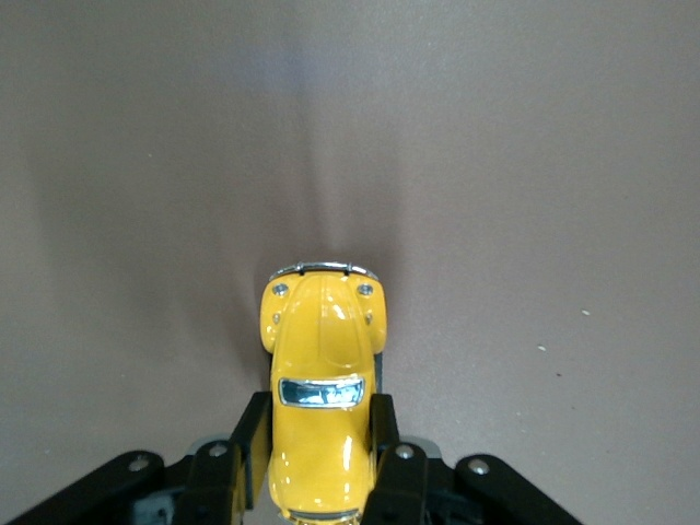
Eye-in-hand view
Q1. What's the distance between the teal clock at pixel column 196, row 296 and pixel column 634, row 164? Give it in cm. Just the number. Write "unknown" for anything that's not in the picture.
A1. unknown

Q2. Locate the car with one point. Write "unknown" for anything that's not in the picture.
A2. column 323, row 383

